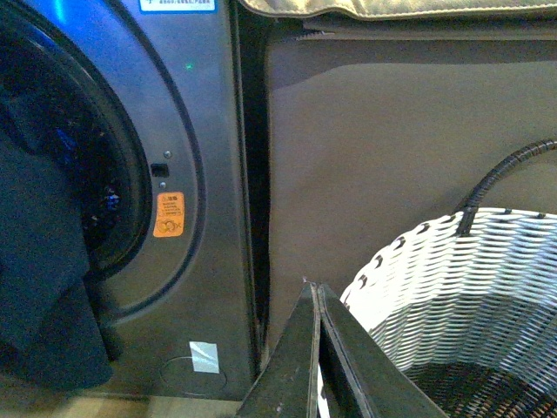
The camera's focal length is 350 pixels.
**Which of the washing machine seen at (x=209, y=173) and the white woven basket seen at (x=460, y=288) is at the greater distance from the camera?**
I think the white woven basket.

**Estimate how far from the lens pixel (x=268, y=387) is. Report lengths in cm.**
I'd say 6.2cm.

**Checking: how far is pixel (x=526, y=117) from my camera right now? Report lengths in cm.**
Maybe 32.7cm.

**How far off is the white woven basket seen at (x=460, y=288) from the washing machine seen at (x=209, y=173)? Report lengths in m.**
Somewhere around 0.332m.

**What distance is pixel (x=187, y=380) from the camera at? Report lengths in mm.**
568mm, roughly.

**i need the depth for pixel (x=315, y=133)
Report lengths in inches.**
That's 13.8in.

